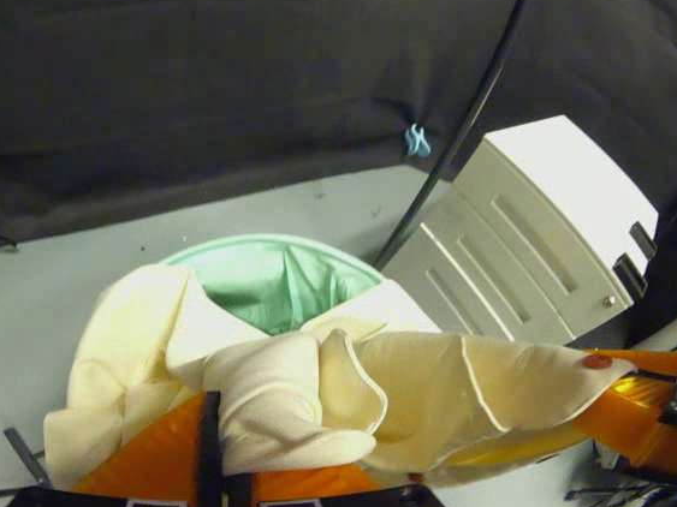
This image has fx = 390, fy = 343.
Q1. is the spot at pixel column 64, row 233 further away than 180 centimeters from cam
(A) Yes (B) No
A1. B

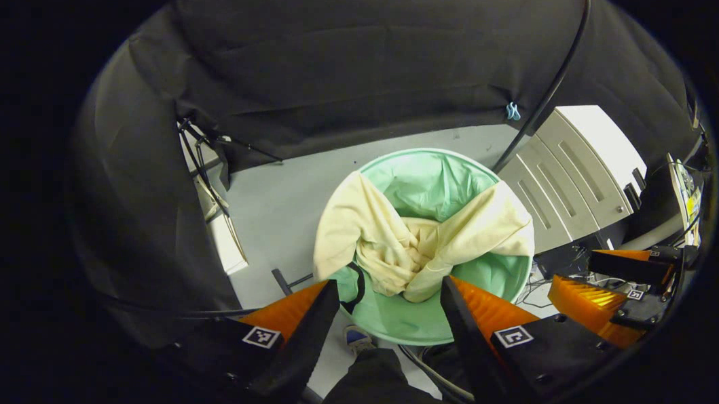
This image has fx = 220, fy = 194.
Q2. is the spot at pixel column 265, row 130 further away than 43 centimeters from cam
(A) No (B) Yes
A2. B

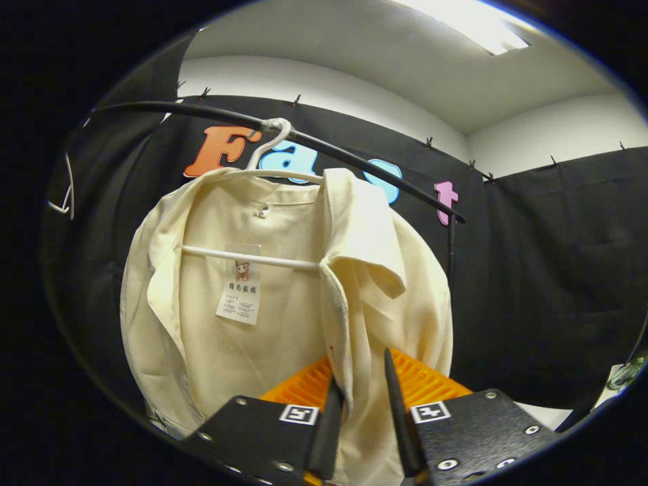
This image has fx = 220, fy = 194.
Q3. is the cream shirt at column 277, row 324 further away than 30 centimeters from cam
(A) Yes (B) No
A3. B

